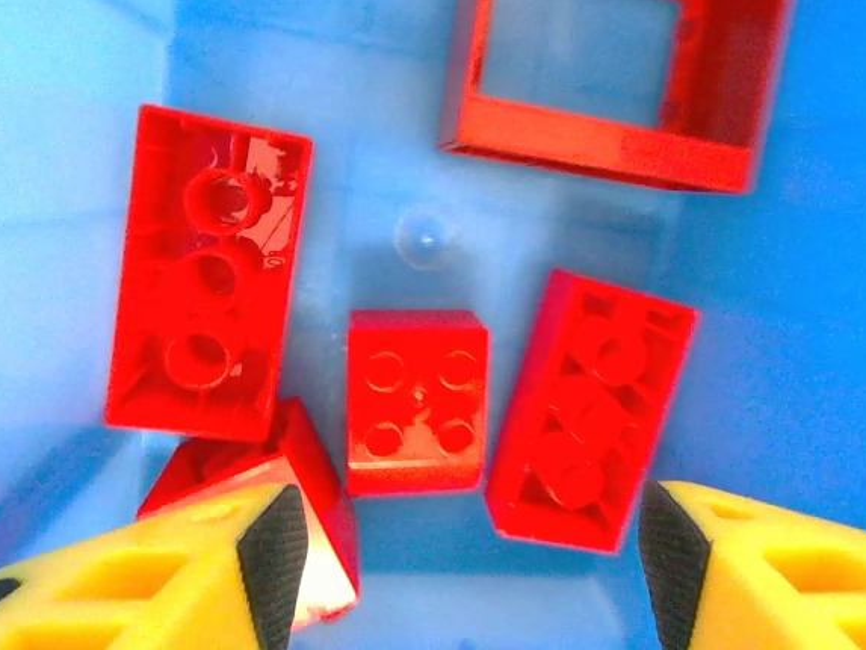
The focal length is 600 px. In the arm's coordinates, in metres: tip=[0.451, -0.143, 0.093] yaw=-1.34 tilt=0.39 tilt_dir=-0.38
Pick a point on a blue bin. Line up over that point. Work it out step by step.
Blue bin: pixel (839, 227)
Going straight down, the gripper lands at: (425, 416)
Error right in the picture ≈ 0.071 m
Error up in the picture ≈ 0.043 m
Picture right, in the arm's axes = (cos(yaw), sin(yaw)) = (cos(-1.34), sin(-1.34)) = (0.229, -0.973)
Picture up, in the arm's axes = (-sin(yaw), cos(yaw)) = (0.973, 0.229)
Move = error right × picture right + error up × picture up = 0.071 × (0.229, -0.973) + 0.043 × (0.973, 0.229) = (0.058, -0.059) m
New position = tip + move = (0.451, -0.143) + (0.058, -0.059) = (0.509, -0.202) m
Length of the move = √(0.058² + (-0.059)²) = 0.083 m
Lined up to begin with (within 0.02 m)? 0.083 ≥ 0.02, so no
